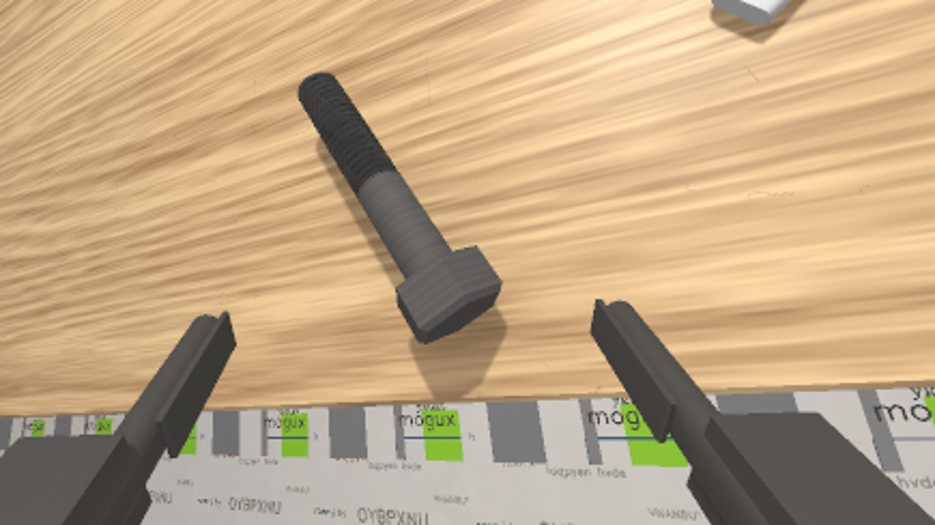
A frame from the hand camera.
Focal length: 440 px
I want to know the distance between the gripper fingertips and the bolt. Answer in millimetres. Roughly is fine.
47 mm
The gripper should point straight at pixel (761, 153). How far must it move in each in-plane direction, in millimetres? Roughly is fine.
105 mm right, 35 mm up
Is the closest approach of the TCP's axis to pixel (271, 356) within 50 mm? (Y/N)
N
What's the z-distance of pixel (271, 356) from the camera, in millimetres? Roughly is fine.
197 mm
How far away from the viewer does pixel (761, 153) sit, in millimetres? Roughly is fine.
129 mm
